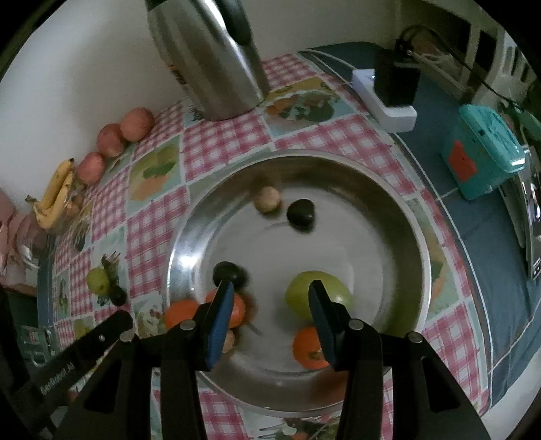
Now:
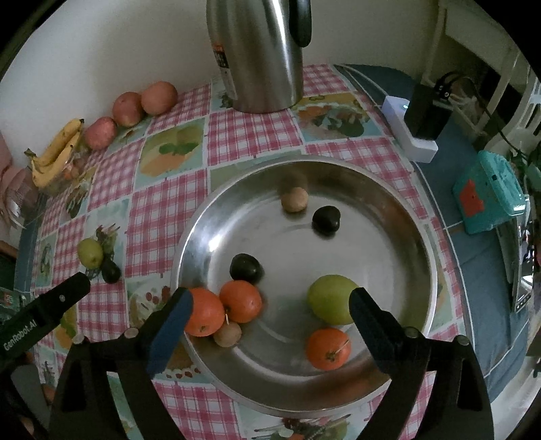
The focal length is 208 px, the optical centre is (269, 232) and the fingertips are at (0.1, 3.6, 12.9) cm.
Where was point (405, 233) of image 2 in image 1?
[386, 213]
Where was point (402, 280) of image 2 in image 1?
[390, 265]
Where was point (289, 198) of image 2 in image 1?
[259, 199]
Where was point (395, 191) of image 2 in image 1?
[369, 170]
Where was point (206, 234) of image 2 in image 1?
[189, 249]
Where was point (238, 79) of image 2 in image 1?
[200, 91]
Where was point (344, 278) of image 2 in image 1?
[321, 273]
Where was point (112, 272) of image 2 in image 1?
[118, 296]
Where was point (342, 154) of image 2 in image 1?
[312, 142]
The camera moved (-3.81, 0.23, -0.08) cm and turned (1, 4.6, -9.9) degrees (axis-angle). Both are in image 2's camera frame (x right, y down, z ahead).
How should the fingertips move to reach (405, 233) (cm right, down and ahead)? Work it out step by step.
Match in image 1: (386, 213)
Lens distortion: too large to triangulate
Depth ≈ 16.2 cm
Right of the camera ≈ 12.6 cm
Down from the camera ≈ 0.0 cm
From the fingertips = (right, down, depth) − fingertips = (12.6, 0.0, 16.2) − (0.1, 3.6, 12.9) = (12.5, -3.6, 3.3) cm
Between the fingers? no
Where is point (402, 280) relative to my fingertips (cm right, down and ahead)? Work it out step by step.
Match in image 1: (390, 265)
Lens distortion: too large to triangulate
Depth ≈ 15.9 cm
Right of the camera ≈ 12.2 cm
Down from the camera ≈ 4.3 cm
From the fingertips = (right, down, depth) − fingertips = (12.2, 4.3, 15.9) − (0.1, 3.6, 12.9) = (12.1, 0.7, 3.0) cm
Between the fingers? no
